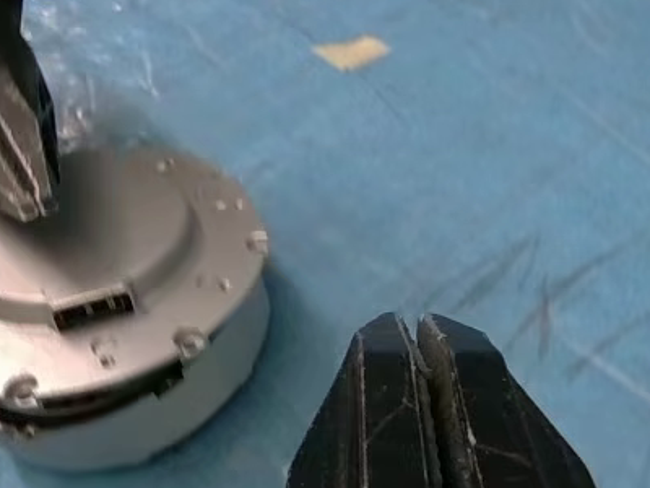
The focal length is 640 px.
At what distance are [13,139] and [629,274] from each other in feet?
0.56

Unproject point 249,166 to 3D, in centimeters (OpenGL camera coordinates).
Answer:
(-2.8, 2.9, -24.3)

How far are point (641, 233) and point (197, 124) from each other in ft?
0.57

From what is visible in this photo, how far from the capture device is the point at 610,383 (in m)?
0.17

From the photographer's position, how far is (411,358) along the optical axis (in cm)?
8.0

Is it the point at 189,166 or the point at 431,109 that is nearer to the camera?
the point at 189,166

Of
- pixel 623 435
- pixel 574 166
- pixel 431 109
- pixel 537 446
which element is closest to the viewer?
pixel 537 446

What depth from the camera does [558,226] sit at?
20.5 centimetres

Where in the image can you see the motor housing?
[112, 417]

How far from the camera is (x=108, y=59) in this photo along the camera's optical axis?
0.31m

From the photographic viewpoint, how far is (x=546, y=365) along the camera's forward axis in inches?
6.90

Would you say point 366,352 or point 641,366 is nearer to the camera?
point 366,352

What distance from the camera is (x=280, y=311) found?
200 mm

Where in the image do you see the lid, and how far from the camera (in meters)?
(96, 244), 0.149 meters

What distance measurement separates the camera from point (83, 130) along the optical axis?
0.902 ft

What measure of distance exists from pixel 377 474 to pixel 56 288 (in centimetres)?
10.3

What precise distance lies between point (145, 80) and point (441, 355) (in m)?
0.25

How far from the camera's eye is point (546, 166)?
0.731 feet

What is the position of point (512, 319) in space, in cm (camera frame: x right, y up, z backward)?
(5.5, -2.2, -18.6)
